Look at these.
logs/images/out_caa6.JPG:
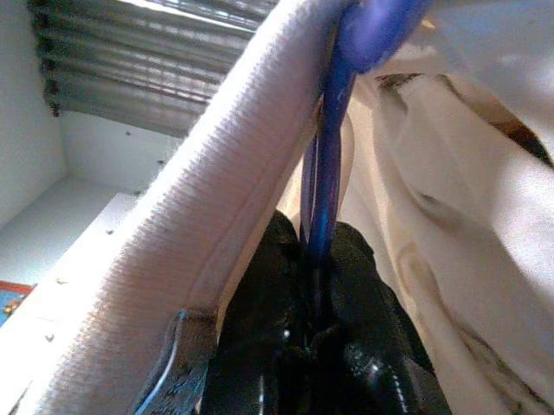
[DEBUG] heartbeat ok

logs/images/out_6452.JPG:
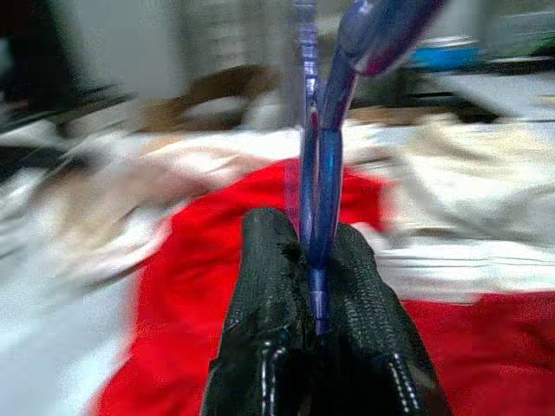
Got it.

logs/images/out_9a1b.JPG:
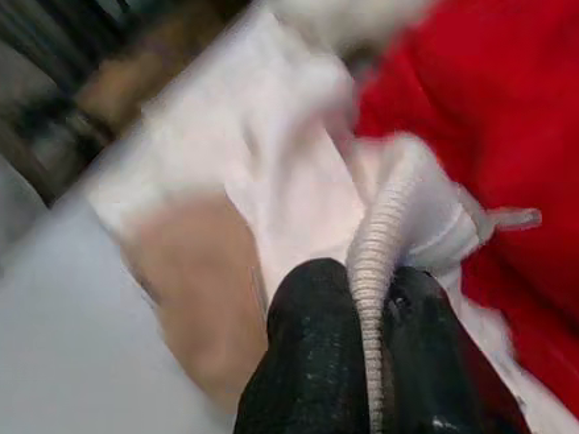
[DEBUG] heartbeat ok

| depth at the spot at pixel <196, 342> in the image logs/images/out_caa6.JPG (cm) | 6 |
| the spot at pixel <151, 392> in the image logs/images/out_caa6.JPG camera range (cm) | 6 |
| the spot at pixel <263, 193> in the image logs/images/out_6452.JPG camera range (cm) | 33 |
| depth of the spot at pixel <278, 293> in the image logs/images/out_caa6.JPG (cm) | 6 |
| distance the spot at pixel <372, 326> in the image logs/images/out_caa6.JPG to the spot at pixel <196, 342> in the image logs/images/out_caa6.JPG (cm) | 3 |
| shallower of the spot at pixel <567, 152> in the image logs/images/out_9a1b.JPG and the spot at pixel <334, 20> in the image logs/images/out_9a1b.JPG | spot at pixel <567, 152> in the image logs/images/out_9a1b.JPG |
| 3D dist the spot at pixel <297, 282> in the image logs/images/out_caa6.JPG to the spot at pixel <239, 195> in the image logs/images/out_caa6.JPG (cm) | 2 |
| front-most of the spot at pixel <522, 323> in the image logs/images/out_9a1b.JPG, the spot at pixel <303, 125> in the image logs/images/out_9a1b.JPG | spot at pixel <522, 323> in the image logs/images/out_9a1b.JPG |
